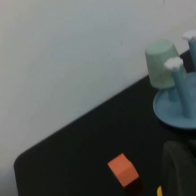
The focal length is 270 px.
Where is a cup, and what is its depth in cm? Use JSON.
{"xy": [161, 64], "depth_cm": 58.6}
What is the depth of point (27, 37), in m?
0.66
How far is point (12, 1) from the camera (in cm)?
61.2
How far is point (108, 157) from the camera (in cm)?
61.1
